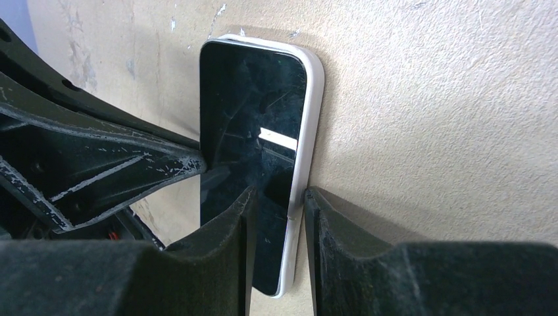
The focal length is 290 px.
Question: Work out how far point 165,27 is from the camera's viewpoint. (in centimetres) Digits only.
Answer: 20.1

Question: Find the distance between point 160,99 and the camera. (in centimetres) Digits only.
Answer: 23.2

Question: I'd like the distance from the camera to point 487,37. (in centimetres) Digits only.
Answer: 8.8

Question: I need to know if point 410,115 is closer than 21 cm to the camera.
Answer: Yes.

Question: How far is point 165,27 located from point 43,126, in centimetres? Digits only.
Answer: 11.3

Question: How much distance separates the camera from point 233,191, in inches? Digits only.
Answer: 6.7

